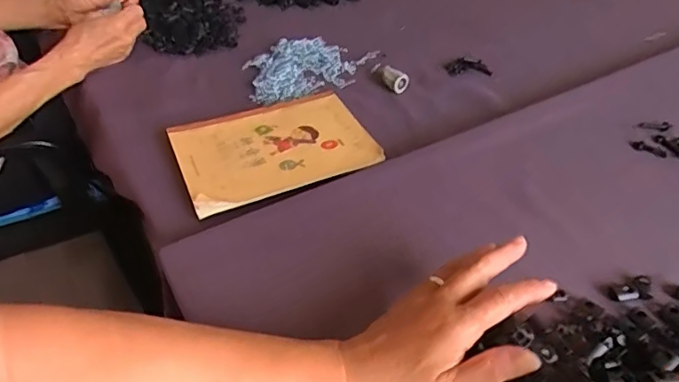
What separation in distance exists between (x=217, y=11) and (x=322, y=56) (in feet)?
0.699

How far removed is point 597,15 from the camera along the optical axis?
0.977 m

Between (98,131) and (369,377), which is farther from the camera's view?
(98,131)

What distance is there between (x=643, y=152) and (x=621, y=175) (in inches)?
2.36

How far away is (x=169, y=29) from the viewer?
0.798 m

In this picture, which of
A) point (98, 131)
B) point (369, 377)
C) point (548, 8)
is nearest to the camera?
point (369, 377)

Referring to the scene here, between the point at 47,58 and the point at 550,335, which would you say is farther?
the point at 47,58

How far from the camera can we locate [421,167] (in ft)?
1.816

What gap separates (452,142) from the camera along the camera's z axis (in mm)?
594

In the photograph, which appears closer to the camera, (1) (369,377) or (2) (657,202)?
(1) (369,377)

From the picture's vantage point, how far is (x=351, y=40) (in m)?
0.870

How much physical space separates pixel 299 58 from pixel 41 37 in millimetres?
459

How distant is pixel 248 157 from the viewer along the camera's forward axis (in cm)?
58.6

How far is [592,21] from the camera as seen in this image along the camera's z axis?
37.84 inches

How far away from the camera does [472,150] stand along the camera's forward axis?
0.573 metres

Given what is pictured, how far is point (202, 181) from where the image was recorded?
1.833 feet

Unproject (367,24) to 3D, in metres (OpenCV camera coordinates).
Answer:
(0.048, -0.281, 0.900)

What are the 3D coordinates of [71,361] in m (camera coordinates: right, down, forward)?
(-0.146, 0.093, 0.290)

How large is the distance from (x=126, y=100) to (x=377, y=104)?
0.320m

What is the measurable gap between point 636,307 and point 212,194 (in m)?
0.398

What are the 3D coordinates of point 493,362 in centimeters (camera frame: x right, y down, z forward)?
(9.6, 10.6, 33.1)

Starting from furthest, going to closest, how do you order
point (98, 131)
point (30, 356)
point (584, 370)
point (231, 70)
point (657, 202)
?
point (231, 70)
point (98, 131)
point (657, 202)
point (584, 370)
point (30, 356)

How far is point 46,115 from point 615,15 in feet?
3.181
